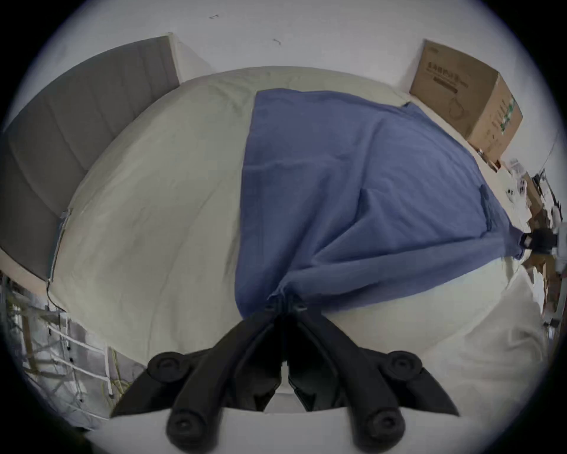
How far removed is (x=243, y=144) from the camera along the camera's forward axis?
8.29 inches

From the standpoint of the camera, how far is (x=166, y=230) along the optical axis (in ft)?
0.47

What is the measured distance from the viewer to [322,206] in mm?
159

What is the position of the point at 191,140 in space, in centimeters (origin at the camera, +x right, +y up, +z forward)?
(-15.0, 14.3, 22.4)

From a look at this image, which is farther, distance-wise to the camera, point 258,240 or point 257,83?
point 257,83

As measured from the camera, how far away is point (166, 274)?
0.12m

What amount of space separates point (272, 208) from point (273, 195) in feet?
0.05

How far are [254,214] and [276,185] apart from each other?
42mm

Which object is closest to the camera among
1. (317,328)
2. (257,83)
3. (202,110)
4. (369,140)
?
(317,328)

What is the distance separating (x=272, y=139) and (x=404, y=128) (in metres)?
0.31

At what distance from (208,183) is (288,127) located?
0.500ft

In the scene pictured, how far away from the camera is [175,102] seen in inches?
14.32

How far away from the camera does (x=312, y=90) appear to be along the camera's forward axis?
1.177 feet

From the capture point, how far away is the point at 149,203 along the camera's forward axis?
0.16 m

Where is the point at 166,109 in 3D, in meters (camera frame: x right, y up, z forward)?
(-0.351, 0.356, 0.339)

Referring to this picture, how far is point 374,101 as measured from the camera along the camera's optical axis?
0.36 meters

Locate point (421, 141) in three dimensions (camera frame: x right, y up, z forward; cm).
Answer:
(30.5, 19.2, 25.6)

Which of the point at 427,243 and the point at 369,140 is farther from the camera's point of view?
the point at 369,140

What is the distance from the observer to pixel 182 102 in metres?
0.35

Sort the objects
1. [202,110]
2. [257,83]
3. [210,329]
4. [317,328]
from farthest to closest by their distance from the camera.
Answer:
[257,83] > [202,110] > [210,329] > [317,328]

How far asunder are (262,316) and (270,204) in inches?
4.08

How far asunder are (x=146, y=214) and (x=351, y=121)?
34.9 cm

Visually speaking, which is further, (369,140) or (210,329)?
(369,140)
